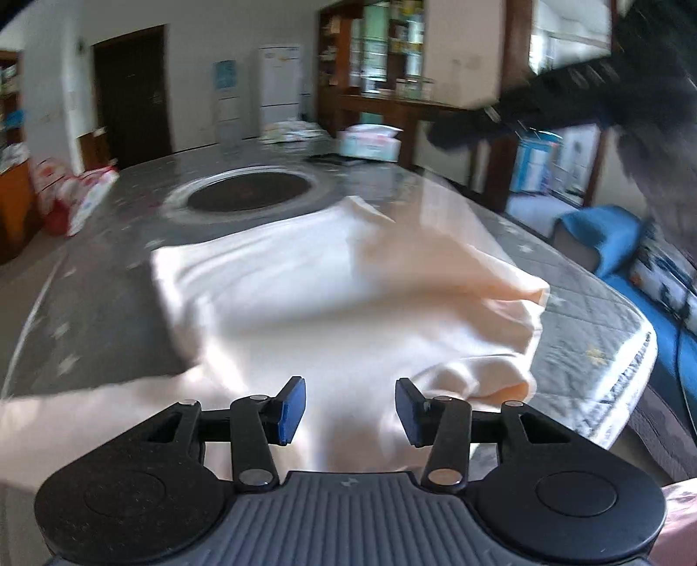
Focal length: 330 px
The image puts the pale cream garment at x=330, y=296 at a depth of 0.29 meters.
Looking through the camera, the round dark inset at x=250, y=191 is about 0.54 meters away.
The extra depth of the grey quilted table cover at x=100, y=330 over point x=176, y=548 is 0.21 meters.
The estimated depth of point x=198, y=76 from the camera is 3.08 meters.
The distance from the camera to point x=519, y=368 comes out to 0.19 meters.
